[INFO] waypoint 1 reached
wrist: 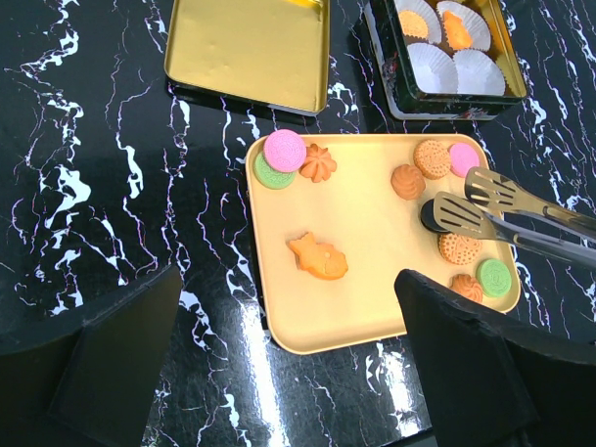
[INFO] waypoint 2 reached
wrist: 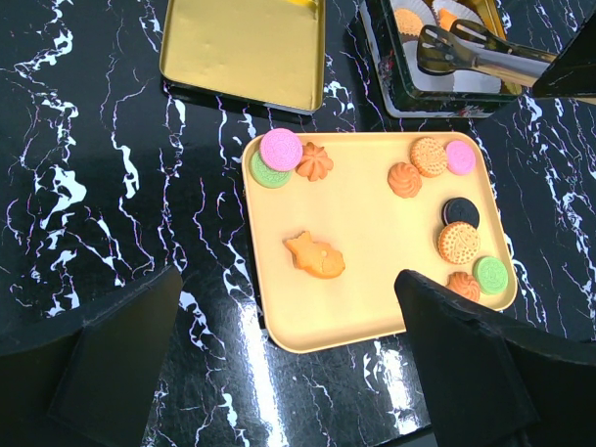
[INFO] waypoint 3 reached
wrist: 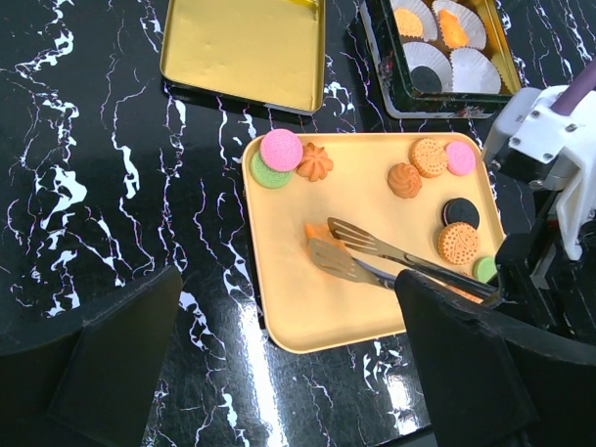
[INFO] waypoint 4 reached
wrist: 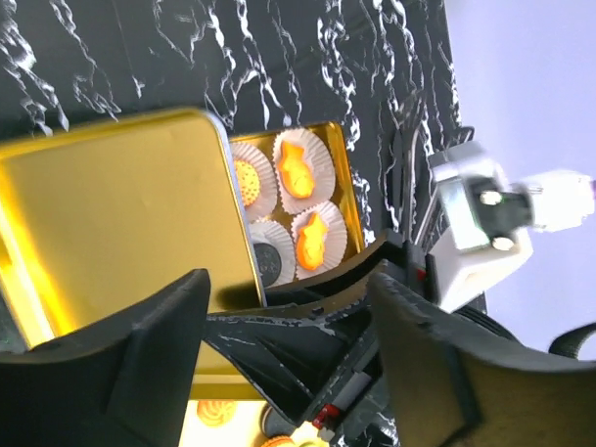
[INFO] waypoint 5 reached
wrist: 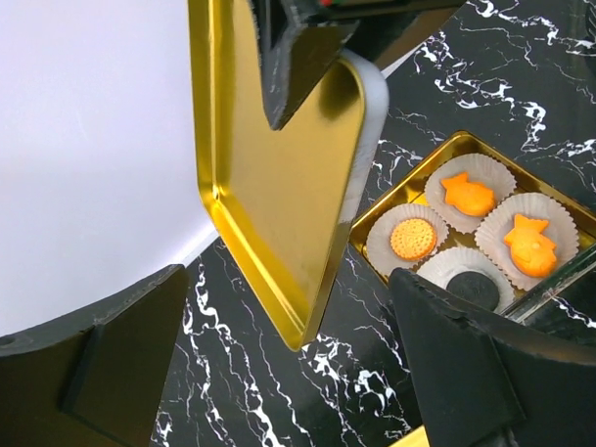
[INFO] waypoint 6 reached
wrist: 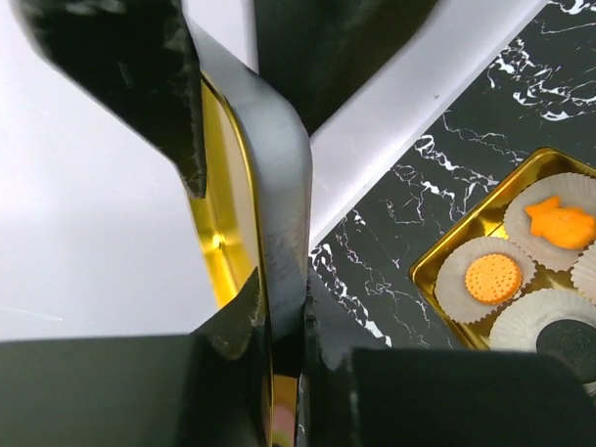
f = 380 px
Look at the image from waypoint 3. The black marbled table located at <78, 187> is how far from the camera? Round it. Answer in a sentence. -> The range from the camera to the black marbled table located at <78, 187> is 0.34m.
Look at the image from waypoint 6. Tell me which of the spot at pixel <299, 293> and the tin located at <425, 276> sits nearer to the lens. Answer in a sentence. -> Of the tin located at <425, 276> and the spot at pixel <299, 293>, the one nearer the lens is the spot at pixel <299, 293>.
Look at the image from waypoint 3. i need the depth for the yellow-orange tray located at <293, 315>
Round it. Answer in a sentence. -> The z-distance from the camera to the yellow-orange tray located at <293, 315> is 0.37m.
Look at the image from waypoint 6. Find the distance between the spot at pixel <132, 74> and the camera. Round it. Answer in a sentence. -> The camera is separated from the spot at pixel <132, 74> by 0.06m.
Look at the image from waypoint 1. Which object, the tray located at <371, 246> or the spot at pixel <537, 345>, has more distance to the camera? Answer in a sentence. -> Between the spot at pixel <537, 345> and the tray located at <371, 246>, the one that lies farther from the camera is the tray located at <371, 246>.
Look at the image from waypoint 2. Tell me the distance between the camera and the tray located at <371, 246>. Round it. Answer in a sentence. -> The estimated depth of the tray located at <371, 246> from the camera is 0.41m.
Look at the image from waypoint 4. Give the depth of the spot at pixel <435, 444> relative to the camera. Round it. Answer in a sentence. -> From where the picture was taken, the spot at pixel <435, 444> is about 0.09m away.
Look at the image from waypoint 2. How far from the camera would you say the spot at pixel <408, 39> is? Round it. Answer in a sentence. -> Looking through the camera, the spot at pixel <408, 39> is about 0.48m away.
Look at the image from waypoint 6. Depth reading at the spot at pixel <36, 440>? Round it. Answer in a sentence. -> The distance from the camera to the spot at pixel <36, 440> is 0.03m.
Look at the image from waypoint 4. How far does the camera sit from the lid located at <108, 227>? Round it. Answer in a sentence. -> From the look of it, the lid located at <108, 227> is 0.23m from the camera.
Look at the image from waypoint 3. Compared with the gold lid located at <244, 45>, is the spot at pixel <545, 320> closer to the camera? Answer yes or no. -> Yes
